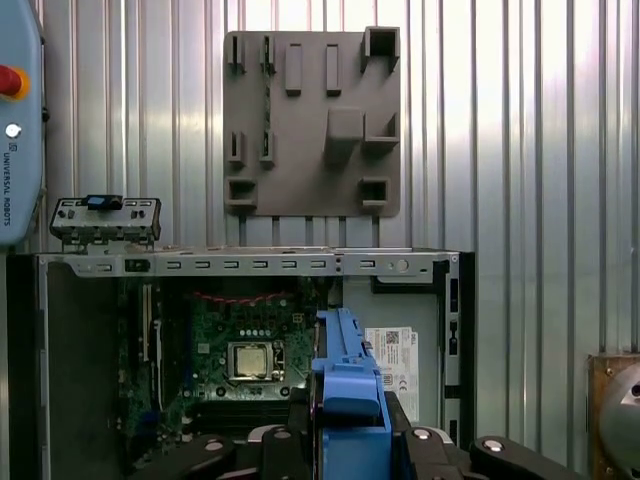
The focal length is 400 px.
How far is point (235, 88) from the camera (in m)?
0.462
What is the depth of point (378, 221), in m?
0.475
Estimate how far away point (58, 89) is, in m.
0.466
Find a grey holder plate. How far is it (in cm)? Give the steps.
Pixel: (312, 140)
Edge pixels: (311, 32), (312, 215)
Size in the image = sqrt((312 - 311)^2 + (215 - 32)^2) = 183 px
Actual size ≈ 21.4 cm
Distance from the camera = focal length * actual size / size in the image = 400 * 21.4 / 183 = 46.8 cm
